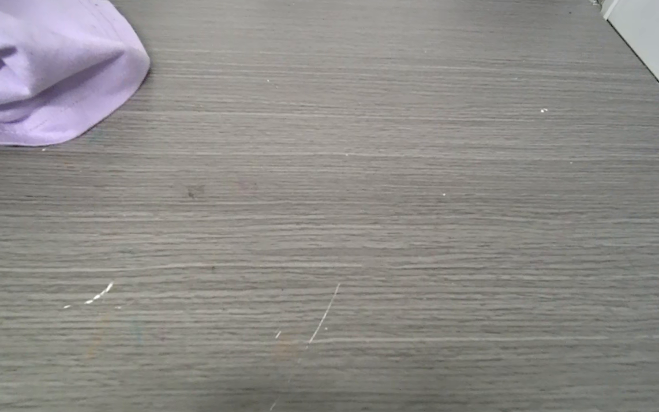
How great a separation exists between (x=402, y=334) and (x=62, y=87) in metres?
0.202

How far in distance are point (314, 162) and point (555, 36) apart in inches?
9.70

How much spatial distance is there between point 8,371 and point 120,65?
157 millimetres

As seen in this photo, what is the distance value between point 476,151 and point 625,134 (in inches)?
4.18

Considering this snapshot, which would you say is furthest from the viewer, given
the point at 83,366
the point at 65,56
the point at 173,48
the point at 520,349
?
the point at 173,48

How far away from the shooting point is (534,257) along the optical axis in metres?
0.192

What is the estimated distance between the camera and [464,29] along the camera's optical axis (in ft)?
1.061

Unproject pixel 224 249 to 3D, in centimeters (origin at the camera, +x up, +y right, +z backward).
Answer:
(-1.9, -4.8, -17.1)

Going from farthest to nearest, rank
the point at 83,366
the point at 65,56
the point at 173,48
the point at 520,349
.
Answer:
1. the point at 173,48
2. the point at 65,56
3. the point at 520,349
4. the point at 83,366

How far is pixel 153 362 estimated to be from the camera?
13.8cm

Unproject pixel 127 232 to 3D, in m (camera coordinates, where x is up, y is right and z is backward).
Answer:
(-0.012, -0.093, -0.171)

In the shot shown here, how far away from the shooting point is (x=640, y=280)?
0.628 feet

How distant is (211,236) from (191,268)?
0.018m

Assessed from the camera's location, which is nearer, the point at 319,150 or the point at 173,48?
the point at 319,150

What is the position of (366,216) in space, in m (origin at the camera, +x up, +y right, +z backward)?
(-0.006, 0.017, -0.194)

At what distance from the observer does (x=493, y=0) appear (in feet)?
1.177

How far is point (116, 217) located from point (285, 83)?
0.429 ft

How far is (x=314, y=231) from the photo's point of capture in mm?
184

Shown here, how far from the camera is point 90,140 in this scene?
0.203m

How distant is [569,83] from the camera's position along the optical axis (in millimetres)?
292

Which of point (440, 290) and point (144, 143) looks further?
point (144, 143)

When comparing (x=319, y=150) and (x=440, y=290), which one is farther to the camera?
(x=319, y=150)

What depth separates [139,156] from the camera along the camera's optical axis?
200 mm
